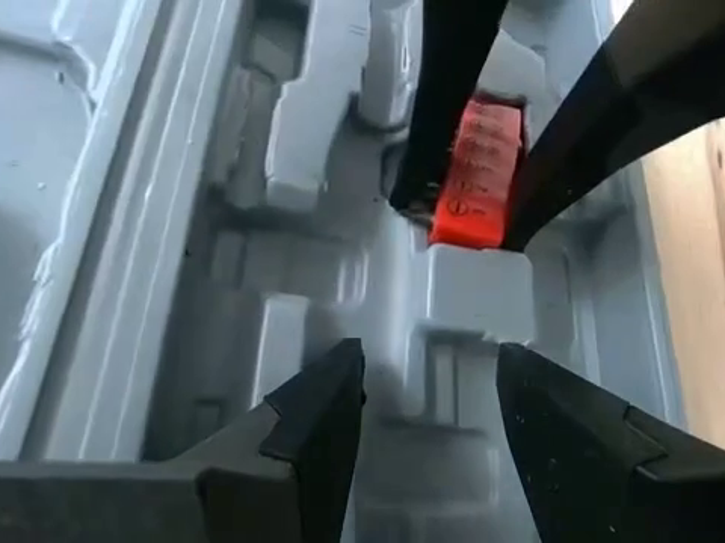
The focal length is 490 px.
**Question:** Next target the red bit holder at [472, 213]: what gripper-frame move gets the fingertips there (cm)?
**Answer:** 1.0 cm right, 3.1 cm up and 1.1 cm forward.

